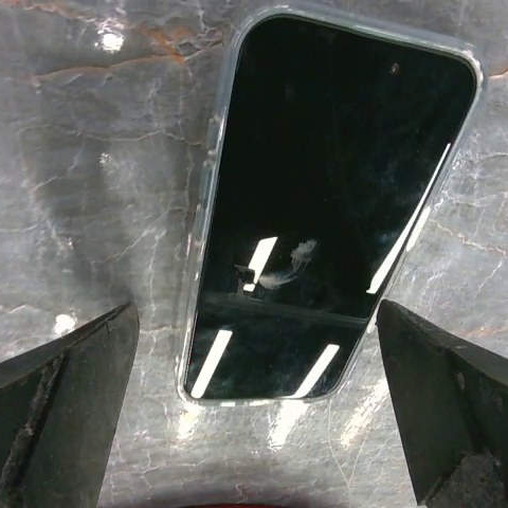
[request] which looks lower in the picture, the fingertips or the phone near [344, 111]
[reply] The fingertips
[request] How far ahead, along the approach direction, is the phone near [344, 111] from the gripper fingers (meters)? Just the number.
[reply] 0.025
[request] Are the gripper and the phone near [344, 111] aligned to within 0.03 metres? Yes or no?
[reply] No
